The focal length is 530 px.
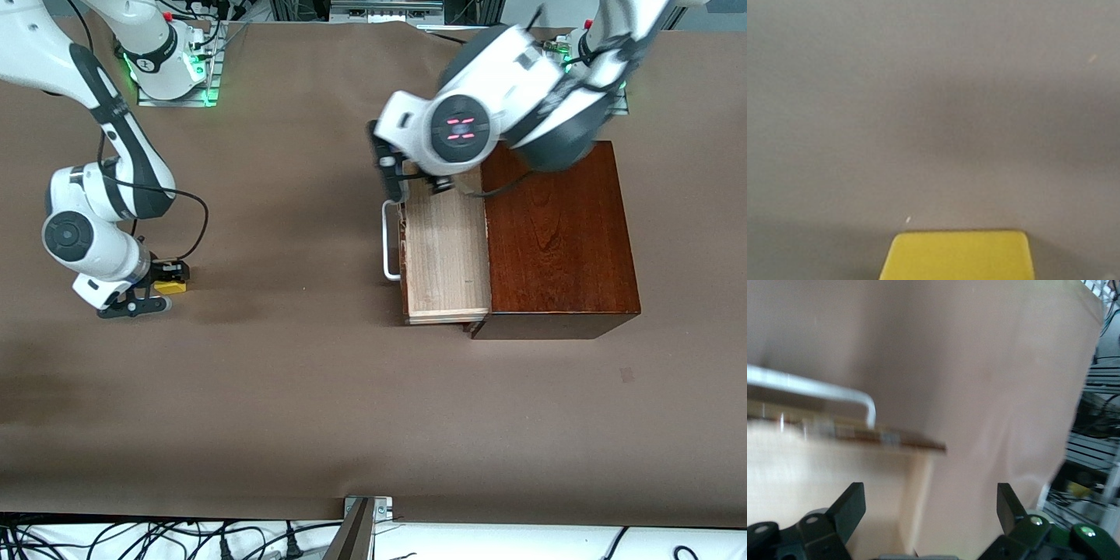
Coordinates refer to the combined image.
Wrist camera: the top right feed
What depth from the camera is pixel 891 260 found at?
18.6cm

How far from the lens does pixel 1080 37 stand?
0.183m

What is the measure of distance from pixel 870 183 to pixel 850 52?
0.160 feet

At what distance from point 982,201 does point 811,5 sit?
0.304ft

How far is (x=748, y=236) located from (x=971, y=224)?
8.6 cm

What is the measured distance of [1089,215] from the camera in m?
0.199

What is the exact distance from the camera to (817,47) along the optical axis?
0.633 ft

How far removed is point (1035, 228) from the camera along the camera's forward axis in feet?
0.663

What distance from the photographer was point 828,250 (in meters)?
0.213

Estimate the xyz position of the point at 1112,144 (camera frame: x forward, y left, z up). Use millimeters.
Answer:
(191, -66, -2)

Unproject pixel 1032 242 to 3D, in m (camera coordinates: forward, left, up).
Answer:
(0.204, -0.039, -0.040)

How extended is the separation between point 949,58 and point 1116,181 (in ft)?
0.255

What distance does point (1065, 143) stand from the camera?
0.632 ft

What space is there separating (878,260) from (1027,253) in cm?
6.1

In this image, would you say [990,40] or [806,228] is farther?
[806,228]

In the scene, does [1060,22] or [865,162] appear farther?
[865,162]

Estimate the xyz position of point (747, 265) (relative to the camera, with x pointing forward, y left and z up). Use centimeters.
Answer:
(21.8, 7.2, -4.9)

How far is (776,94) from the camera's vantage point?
0.653 ft

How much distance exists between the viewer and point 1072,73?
0.186 metres

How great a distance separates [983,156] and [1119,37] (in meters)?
0.065
